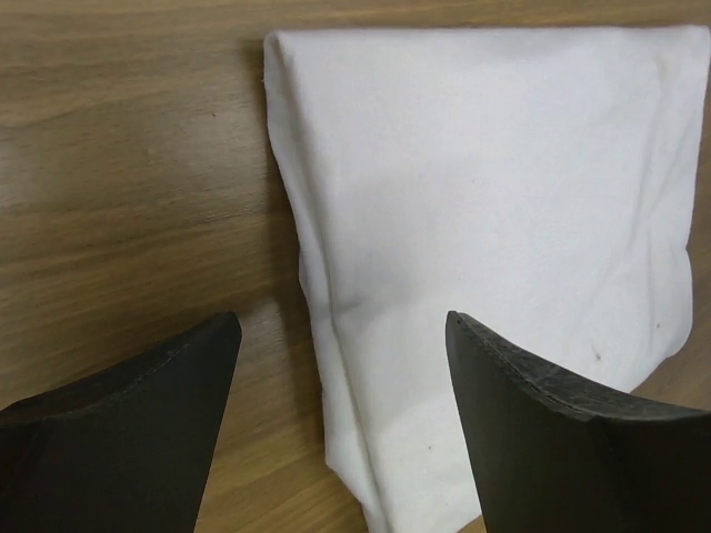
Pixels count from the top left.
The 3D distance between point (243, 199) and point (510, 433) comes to 11.3 cm.
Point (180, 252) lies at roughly 14.6 cm from the camera.
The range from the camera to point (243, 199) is 15.3 cm.
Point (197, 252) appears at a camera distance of 14.9 cm.
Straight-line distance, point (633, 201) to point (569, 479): 23.4 cm.
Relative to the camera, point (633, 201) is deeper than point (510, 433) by 15.9 cm.
